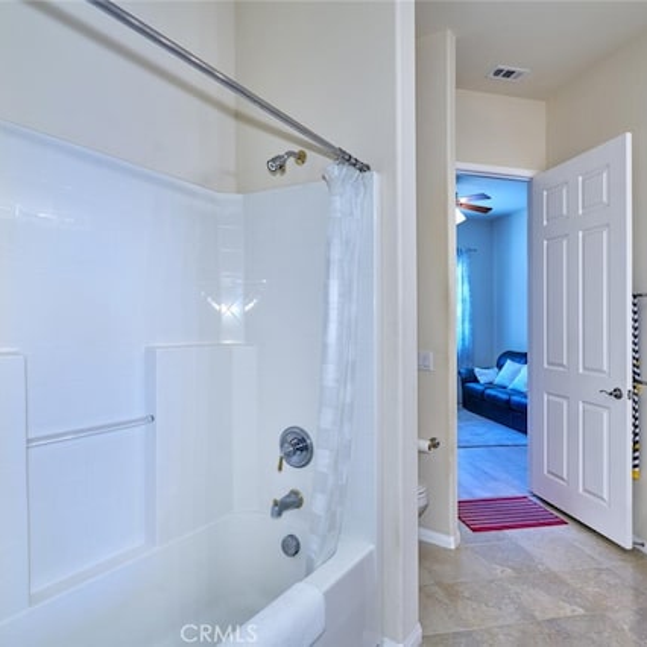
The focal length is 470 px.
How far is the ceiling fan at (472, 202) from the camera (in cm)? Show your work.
Opposite edges: (456, 206), (490, 206)
True size: about 37.6 cm
Apparent size = 490 - 456 = 34 px
Distance = focal length * true size / apparent size = 470 * 37.6 / 34 = 519.8 cm
